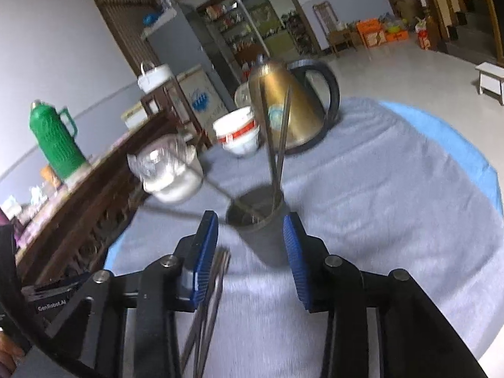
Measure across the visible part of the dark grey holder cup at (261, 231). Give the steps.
Real size ≈ 6.9 cm
Opposite edges: (247, 245), (288, 207)
Size in pixels = √((288 - 247)² + (245 - 207)²) = 56 px
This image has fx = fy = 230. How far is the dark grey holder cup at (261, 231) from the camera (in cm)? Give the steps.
Distance from the camera = focal length × real size / size in pixels = 230 × 6.9 / 56 = 28.3 cm
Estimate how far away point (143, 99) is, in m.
1.70
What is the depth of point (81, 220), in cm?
51.3
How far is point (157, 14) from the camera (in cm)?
254.2
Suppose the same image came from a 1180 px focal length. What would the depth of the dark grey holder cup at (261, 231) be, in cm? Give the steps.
Distance from the camera = focal length × real size / size in pixels = 1180 × 6.9 / 56 = 145.4 cm
